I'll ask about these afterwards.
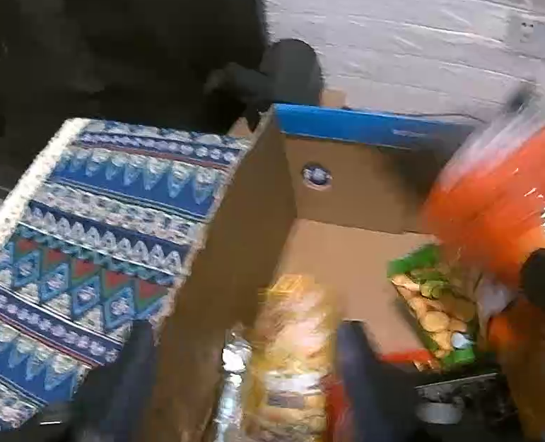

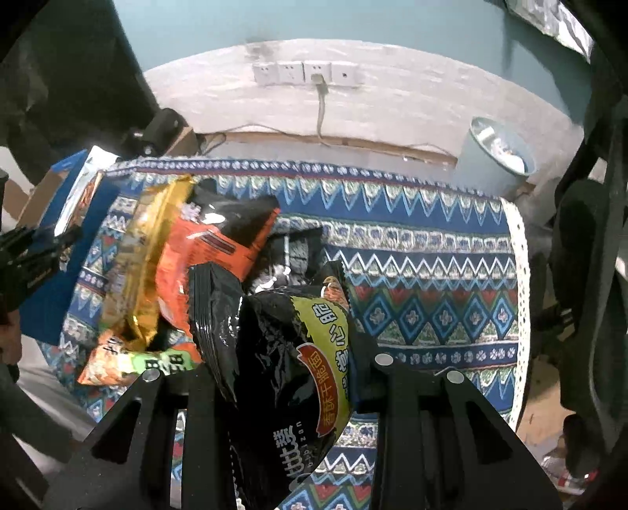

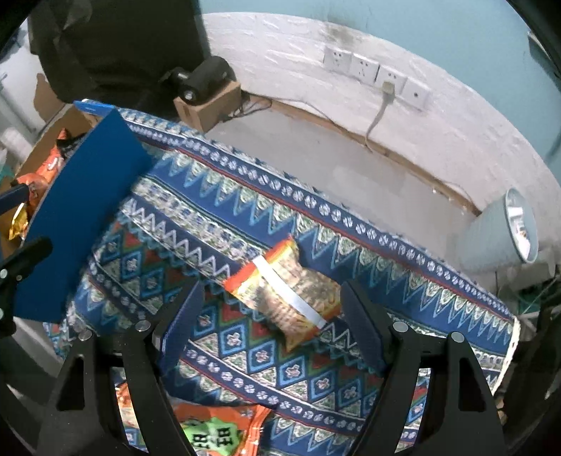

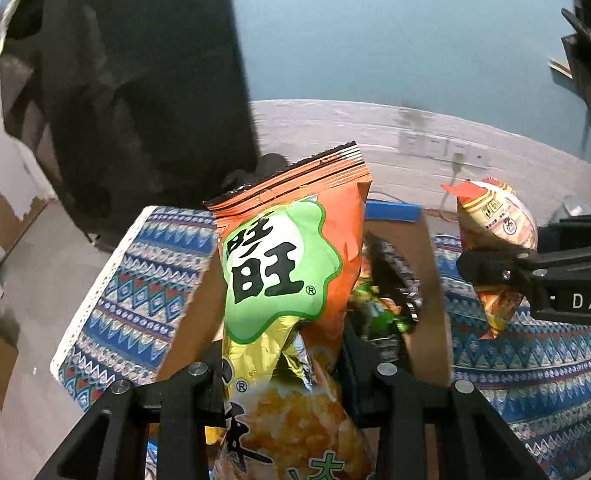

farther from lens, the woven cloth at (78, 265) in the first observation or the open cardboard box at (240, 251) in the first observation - the woven cloth
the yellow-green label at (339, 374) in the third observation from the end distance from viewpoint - 3.0 inches
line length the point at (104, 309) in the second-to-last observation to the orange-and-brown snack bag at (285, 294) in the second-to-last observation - 8.5 inches
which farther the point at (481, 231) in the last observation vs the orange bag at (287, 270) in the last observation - the point at (481, 231) in the last observation
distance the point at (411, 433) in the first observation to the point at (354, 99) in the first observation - 38.7 inches
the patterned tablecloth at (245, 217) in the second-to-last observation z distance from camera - 9.1 inches
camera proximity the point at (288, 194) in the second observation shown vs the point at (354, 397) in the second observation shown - the point at (354, 397) in the second observation shown
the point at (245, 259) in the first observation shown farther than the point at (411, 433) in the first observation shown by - 8.1 inches
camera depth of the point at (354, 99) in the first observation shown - 38.8 inches
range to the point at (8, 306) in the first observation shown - 13.4 inches
